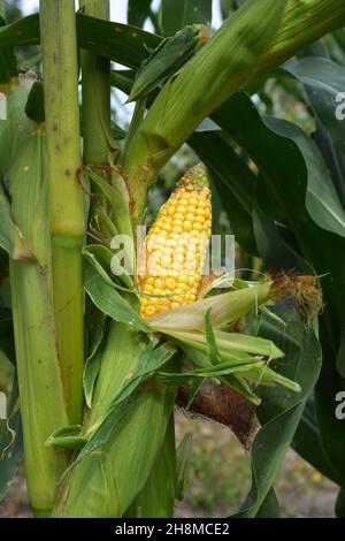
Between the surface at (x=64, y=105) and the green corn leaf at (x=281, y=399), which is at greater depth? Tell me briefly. The green corn leaf at (x=281, y=399), by depth.
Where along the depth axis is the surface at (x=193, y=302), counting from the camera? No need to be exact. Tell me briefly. 92 cm, roughly.
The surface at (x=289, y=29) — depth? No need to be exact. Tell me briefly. The camera is 89 cm from the surface at (x=289, y=29).
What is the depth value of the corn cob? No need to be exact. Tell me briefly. Roughly 91 cm.
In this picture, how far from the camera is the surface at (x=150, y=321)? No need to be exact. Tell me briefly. The camera is 91 cm from the surface at (x=150, y=321).
